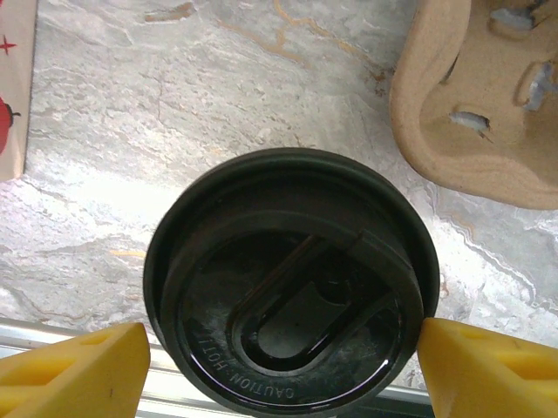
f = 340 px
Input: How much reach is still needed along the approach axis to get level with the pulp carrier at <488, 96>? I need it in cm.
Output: ~10.5 cm.
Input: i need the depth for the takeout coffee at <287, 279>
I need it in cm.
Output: ~8.1 cm.
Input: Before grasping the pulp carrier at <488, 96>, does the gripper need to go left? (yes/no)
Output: No.
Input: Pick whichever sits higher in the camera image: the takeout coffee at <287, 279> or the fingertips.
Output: The takeout coffee at <287, 279>.
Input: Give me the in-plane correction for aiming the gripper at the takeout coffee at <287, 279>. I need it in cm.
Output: Right: 0.1 cm, up: 2.2 cm.
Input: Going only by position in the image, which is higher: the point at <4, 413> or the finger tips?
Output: The finger tips.
